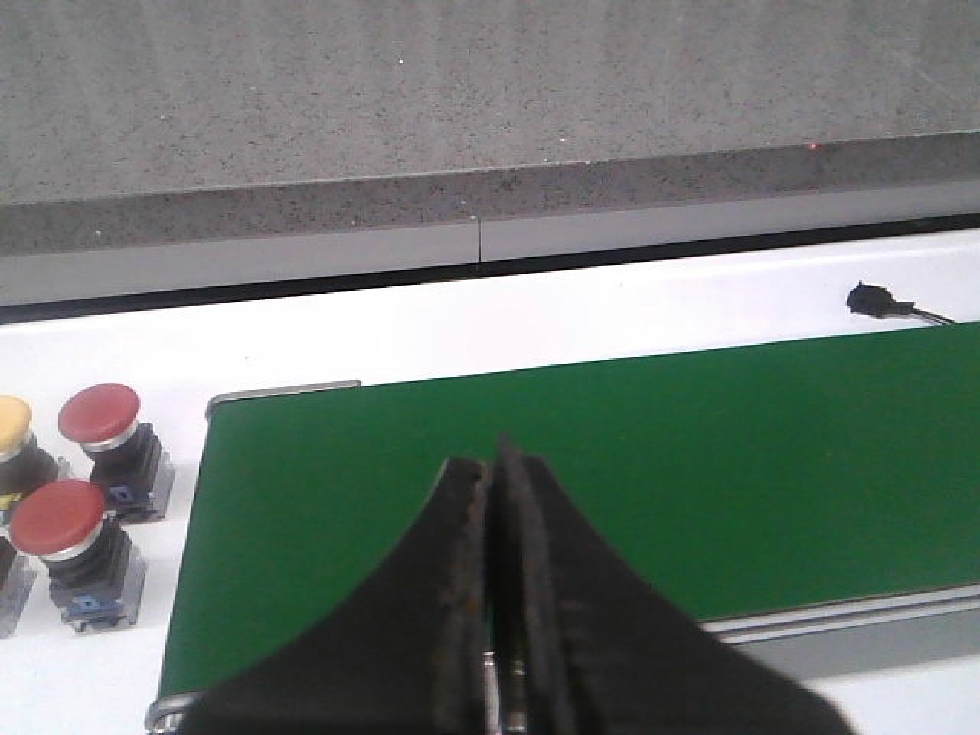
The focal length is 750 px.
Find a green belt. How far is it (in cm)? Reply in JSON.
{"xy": [705, 461], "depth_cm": 36.1}
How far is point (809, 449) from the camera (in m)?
0.366
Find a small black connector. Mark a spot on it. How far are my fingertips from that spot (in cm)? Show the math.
Where the fingertips would meet: at (488, 551), depth ≈ 11.6 cm
Small black connector: at (873, 299), depth ≈ 53.9 cm
Ahead = object depth - fingertip depth = 53.9 - 11.6 = 42.3 cm
Right of the fingertips ≈ 27.1 cm
Down from the fingertips ≈ -5.9 cm
Total distance = sqrt(ahead^2 + right^2 + down^2) = sqrt(42.3^2 + 27.1^2 + (-5.9)^2) = 50.6 cm
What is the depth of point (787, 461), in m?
0.361
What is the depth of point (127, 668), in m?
0.359
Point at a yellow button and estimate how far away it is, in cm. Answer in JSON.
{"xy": [9, 424], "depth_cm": 37.5}
